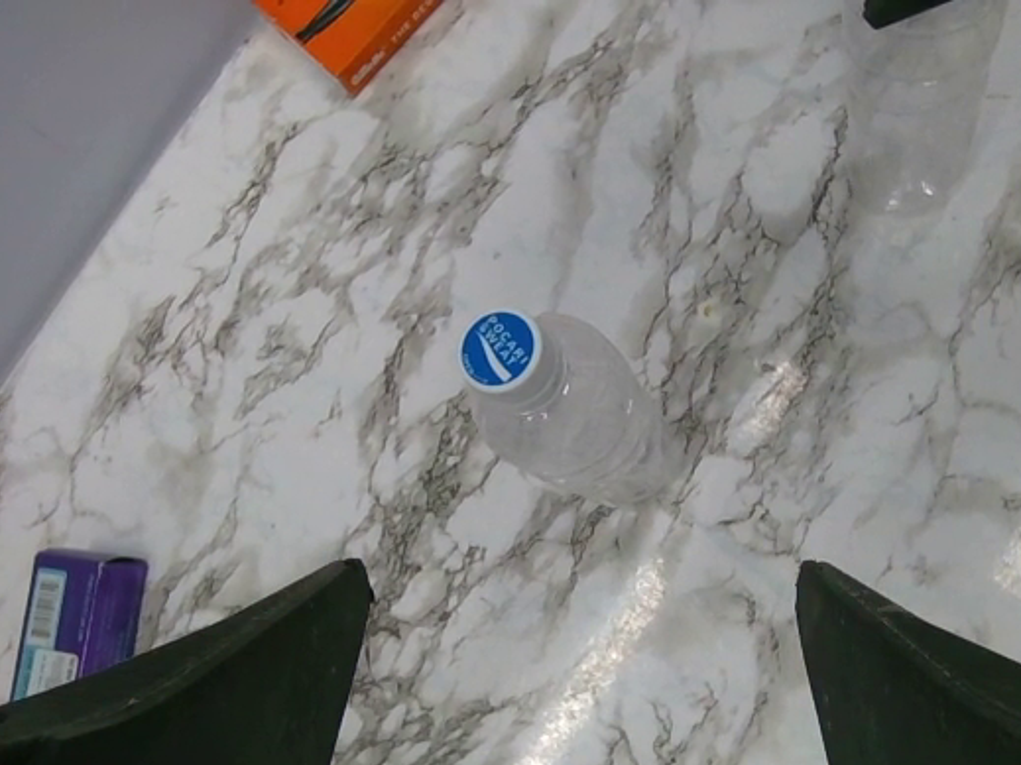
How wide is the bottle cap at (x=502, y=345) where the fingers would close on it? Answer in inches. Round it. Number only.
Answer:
1
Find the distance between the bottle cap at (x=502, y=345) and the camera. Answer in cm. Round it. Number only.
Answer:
24
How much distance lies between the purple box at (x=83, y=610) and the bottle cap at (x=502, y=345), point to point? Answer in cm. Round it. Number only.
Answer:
37
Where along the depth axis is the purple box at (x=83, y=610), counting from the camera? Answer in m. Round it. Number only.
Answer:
0.46
